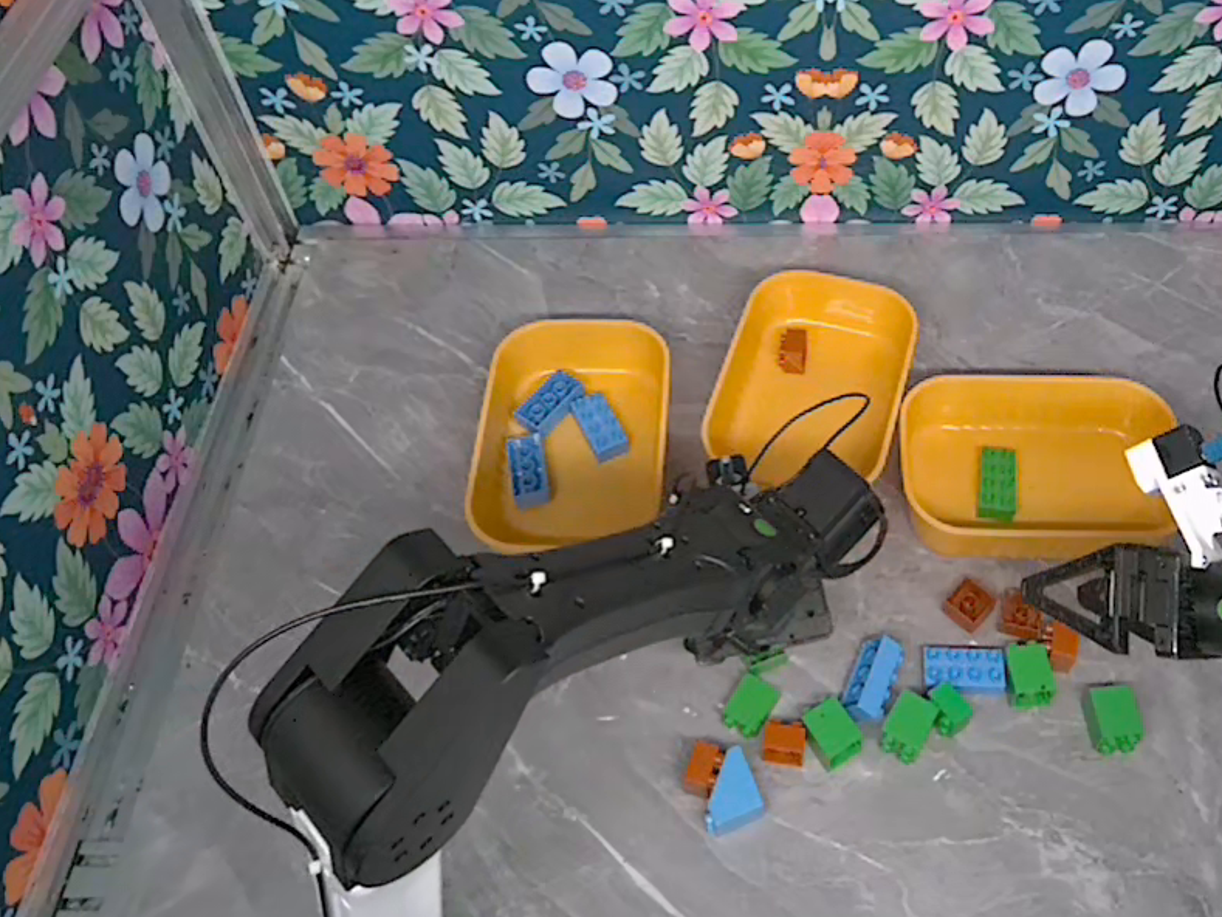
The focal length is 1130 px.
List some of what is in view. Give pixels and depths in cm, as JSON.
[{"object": "blue long lego brick", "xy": [562, 389], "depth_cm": 106.4}, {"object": "blue sloped lego brick", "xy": [734, 803], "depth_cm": 83.0}, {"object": "green lego brick", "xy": [1029, 668], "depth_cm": 89.6}, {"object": "brown lego brick cluster", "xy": [968, 603], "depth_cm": 94.2}, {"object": "green lego brick", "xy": [1115, 717], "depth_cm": 89.1}, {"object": "blue flat lego brick", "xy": [976, 665], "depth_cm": 89.8}]
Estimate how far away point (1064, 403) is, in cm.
105.5
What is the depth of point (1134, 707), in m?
0.881
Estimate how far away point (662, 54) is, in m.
1.095
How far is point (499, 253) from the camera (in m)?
1.210
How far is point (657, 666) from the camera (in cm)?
91.9
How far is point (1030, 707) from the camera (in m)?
0.892
